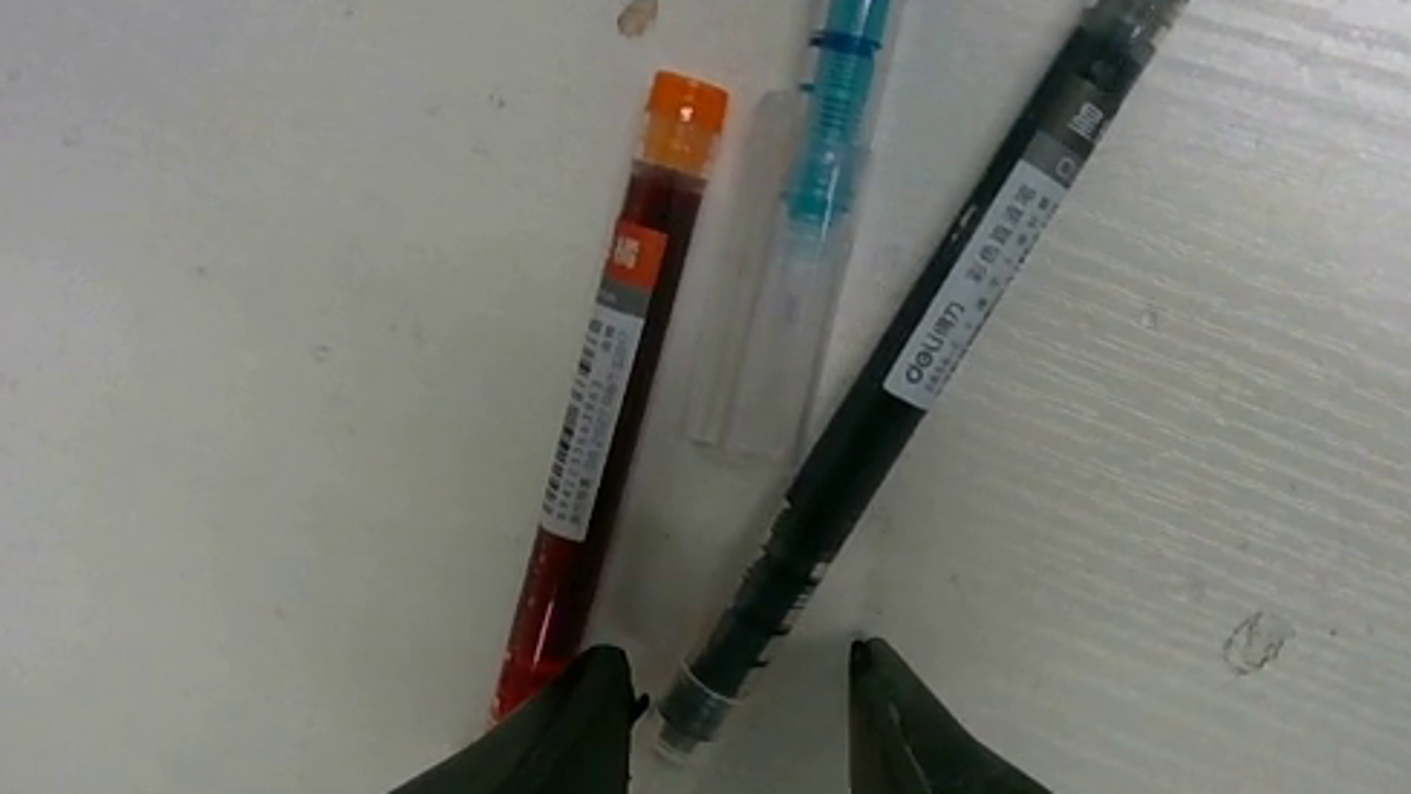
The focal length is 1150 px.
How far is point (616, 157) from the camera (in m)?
0.143
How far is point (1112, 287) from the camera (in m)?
0.134
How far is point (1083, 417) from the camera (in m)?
0.138
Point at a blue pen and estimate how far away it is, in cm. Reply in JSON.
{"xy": [809, 134], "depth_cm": 13.6}
